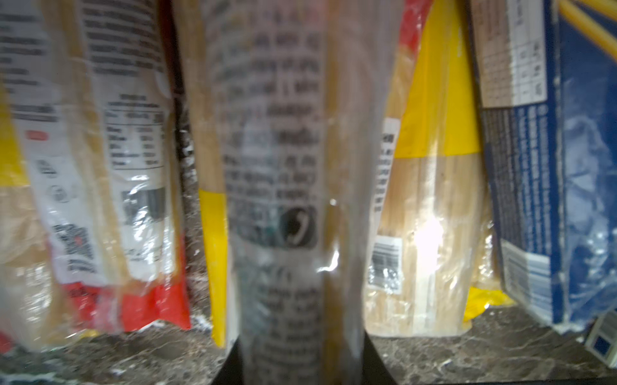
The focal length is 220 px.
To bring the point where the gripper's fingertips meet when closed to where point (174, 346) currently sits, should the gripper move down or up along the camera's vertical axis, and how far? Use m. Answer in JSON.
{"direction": "down", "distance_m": 0.089}

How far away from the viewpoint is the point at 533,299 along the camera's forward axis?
116 millimetres

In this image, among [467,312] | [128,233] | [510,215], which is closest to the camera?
[510,215]

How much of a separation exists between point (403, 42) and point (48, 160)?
0.188m

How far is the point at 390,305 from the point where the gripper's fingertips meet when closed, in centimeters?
8.5

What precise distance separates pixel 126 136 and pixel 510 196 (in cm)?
20.1

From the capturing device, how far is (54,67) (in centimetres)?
10.3

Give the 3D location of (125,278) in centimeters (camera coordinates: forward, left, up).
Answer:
(14.2, 11.6, -5.7)

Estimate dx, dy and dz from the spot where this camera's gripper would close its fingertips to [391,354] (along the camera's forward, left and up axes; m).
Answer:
(0.102, -0.081, -0.093)

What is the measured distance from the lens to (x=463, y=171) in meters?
0.123

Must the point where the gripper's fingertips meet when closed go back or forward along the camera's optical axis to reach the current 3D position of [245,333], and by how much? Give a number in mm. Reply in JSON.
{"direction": "back", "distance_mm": 31}

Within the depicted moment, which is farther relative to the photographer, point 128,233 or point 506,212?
point 128,233

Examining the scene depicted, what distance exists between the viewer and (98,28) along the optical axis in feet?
0.331

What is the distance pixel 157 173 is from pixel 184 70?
5.8 centimetres

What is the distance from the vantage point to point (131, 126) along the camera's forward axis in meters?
0.117

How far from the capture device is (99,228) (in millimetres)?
130

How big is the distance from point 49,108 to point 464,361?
0.344 m

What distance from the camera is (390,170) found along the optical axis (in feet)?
0.409

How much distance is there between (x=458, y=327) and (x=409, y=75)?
155mm

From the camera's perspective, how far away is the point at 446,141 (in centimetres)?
11.8

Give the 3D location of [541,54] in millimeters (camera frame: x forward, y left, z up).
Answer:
(79, -87, 45)

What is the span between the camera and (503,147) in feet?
0.332

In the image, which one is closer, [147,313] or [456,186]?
[456,186]

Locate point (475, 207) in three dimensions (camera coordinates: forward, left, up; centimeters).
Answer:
(13.1, -10.4, -1.2)

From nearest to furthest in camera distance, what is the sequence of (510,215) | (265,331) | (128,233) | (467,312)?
(265,331), (510,215), (128,233), (467,312)

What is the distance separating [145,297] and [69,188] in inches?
3.05

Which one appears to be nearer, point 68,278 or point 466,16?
point 466,16
